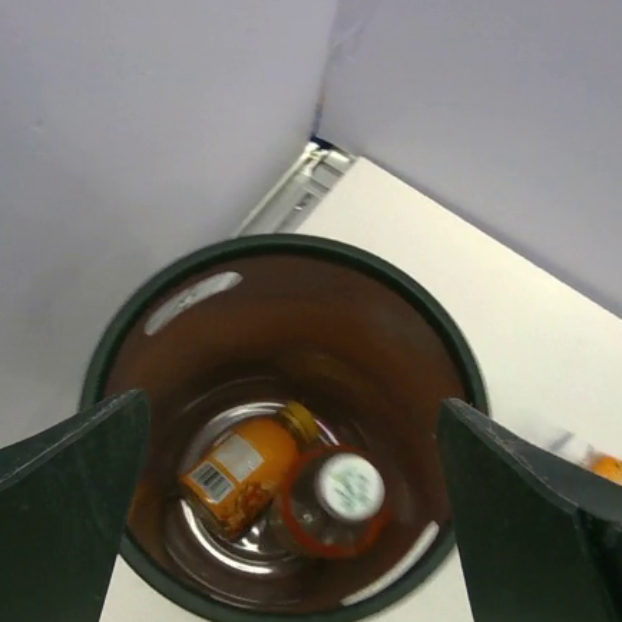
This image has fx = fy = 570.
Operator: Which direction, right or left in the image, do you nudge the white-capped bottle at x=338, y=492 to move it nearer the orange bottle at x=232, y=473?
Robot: left
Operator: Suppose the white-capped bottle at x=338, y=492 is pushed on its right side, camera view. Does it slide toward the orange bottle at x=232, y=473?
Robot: yes
